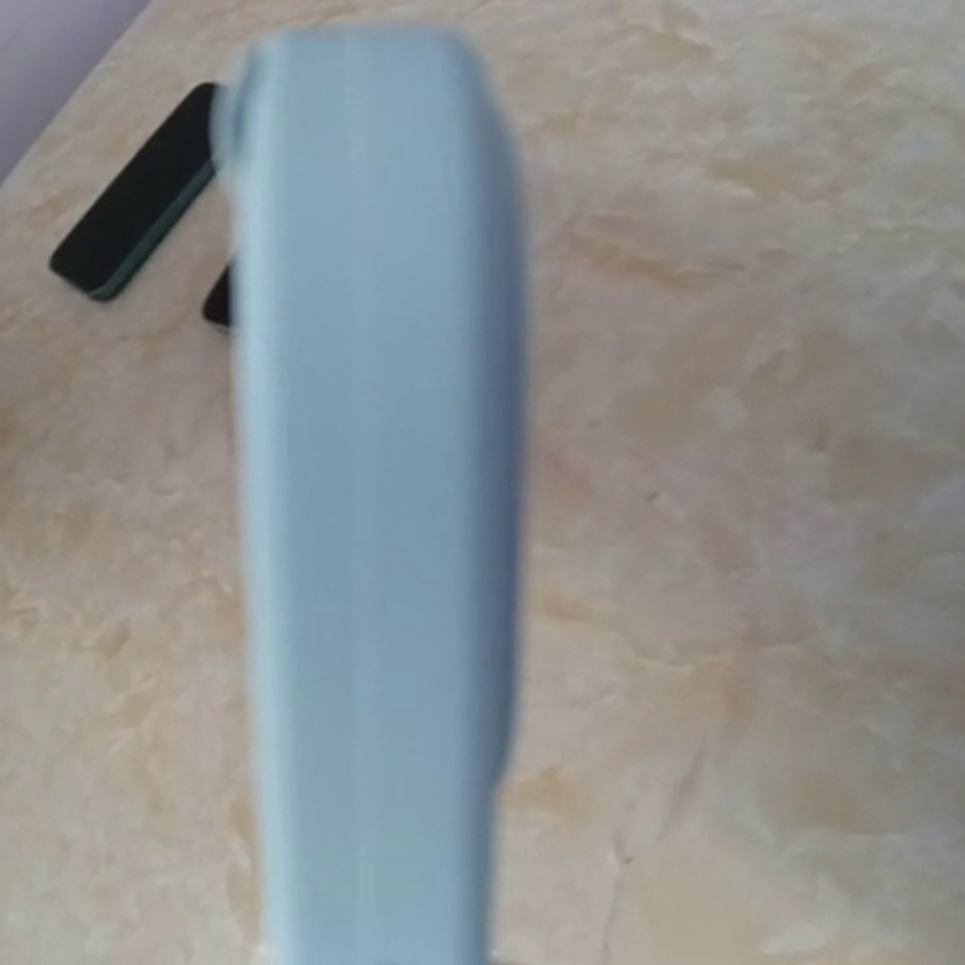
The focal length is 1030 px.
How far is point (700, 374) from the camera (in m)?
0.335
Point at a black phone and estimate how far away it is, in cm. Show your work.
Pixel: (157, 185)
Opposite edges: (74, 286), (210, 121)
Size in pixels = sqrt((210 - 74)^2 + (286 - 121)^2) = 214 px
Actual size ≈ 12.0 cm
Depth = focal length * actual size / size in pixels = 1030 * 12.0 / 214 = 57.8 cm
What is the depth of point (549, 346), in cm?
37.3
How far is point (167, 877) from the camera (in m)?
0.355
